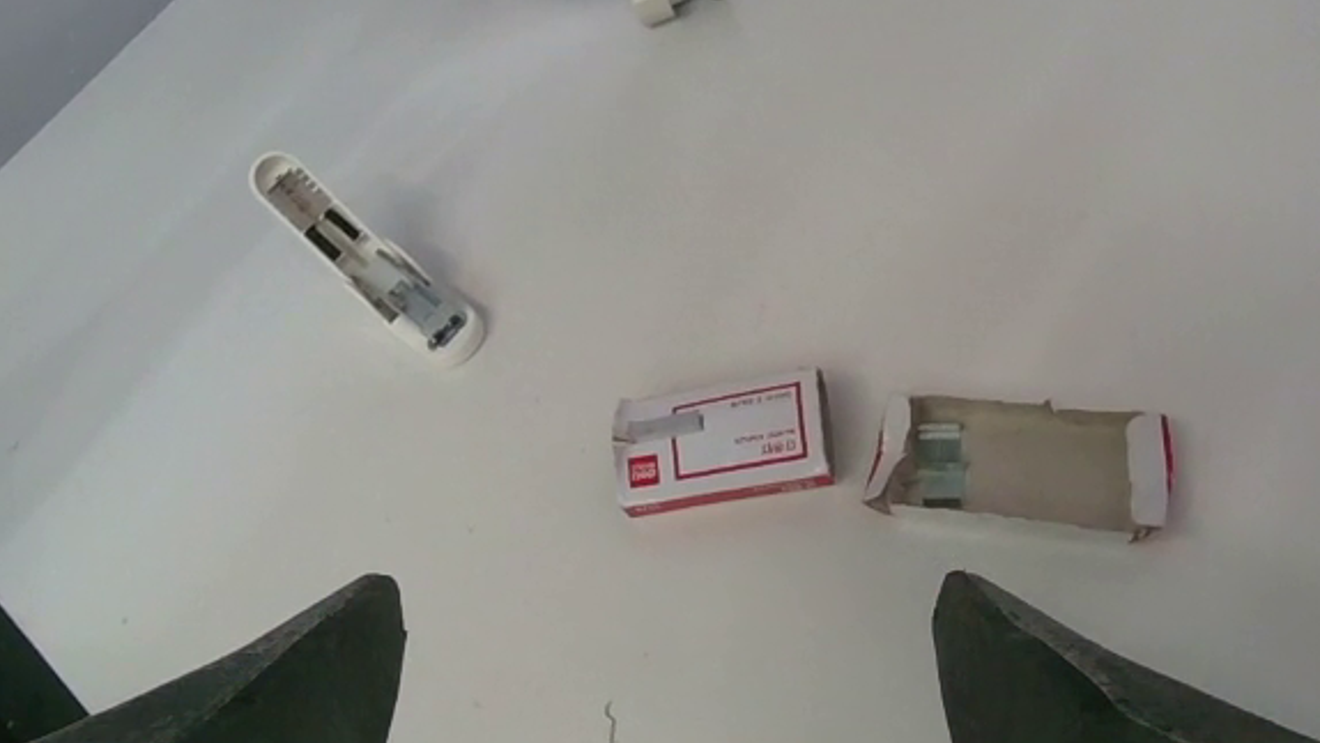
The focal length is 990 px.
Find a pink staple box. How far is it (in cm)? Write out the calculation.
Position in the image: (725, 442)
Edge pixels: (614, 459), (827, 423)
Apparent span = √((827 − 614)² + (459 − 423)²) = 216 px
Physical span ≈ 6.9 cm
Depth = focal length × physical span ÷ apparent span = 990 × 6.9 ÷ 216 = 31.6 cm
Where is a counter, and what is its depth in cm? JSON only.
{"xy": [1307, 203], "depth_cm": 29.8}
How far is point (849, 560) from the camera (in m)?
0.29
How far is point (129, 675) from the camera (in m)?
0.37
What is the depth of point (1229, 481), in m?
0.27
